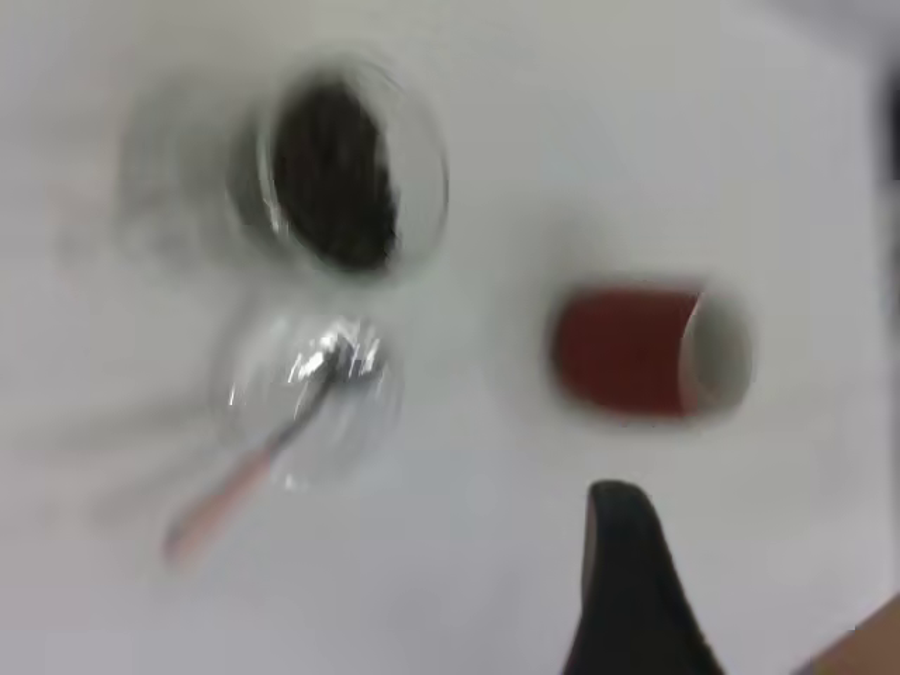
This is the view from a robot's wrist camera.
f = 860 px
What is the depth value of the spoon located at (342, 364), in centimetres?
39.3
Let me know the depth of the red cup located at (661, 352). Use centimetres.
44.8
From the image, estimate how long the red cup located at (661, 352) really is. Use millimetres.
114
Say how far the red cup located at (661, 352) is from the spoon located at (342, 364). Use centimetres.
16.8
